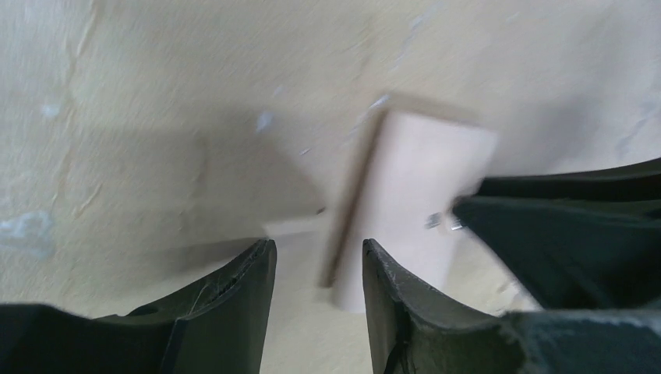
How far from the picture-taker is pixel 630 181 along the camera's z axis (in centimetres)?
15.5

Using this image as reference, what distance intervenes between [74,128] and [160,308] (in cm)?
6.6

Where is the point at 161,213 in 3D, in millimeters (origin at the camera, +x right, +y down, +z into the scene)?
(-64, 8, 123)

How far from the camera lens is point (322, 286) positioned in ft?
0.601

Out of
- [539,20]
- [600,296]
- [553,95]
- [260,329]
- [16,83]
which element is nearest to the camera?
[16,83]

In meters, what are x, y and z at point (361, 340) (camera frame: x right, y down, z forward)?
(0.017, 0.101, 0.226)

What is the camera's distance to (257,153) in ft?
0.434

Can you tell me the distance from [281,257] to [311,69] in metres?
0.086

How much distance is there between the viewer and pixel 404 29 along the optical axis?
14.2 centimetres

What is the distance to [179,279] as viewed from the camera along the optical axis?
13.9 centimetres

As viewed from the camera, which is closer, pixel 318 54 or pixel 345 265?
pixel 318 54

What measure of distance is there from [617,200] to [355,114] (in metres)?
0.133

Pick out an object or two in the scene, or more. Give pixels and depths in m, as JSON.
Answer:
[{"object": "card holder", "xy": [413, 187], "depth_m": 0.176}]

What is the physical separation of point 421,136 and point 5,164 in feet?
0.508

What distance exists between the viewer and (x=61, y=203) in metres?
0.106

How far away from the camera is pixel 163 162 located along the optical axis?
4.58 inches

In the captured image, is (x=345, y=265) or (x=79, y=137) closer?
(x=79, y=137)

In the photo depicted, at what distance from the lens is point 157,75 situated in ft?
0.344
